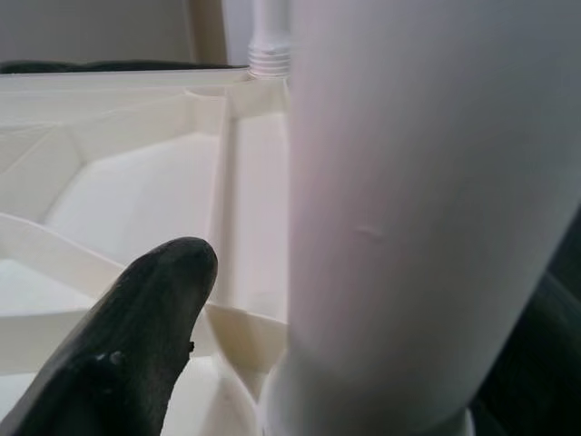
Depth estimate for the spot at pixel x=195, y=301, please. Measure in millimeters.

It's roughly 83 millimeters from the lens.

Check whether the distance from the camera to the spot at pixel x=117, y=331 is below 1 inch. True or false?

false

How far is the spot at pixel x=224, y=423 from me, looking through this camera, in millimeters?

Approximately 94 millimeters.

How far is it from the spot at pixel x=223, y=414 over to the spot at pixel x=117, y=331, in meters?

I get 0.050 meters.

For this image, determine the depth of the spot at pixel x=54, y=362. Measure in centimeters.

That's 5.8 centimeters.

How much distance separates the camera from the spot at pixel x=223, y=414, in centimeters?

Roughly 9.5 centimeters.

